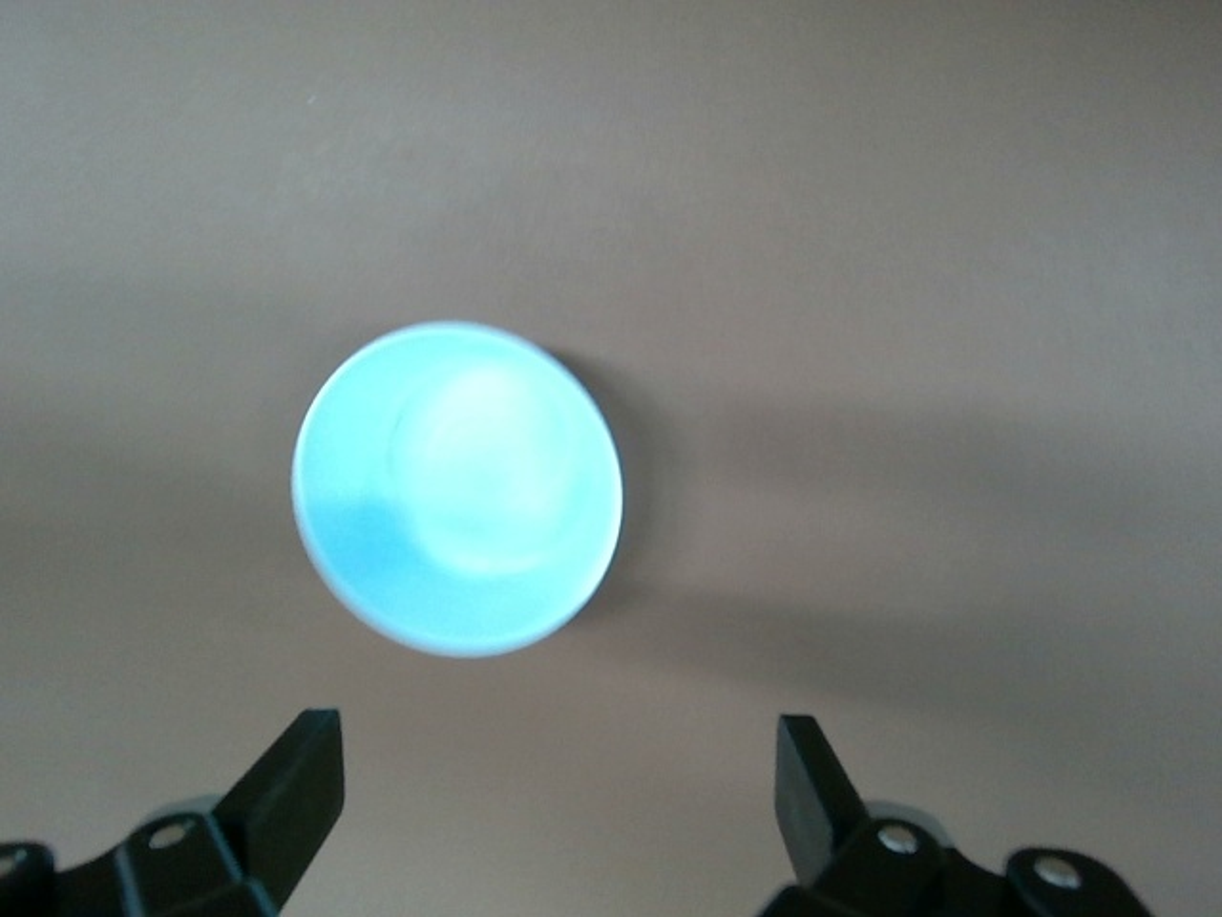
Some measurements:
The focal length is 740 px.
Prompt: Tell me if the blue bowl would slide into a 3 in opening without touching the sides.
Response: no

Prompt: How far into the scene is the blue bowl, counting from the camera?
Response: ~11.9 in

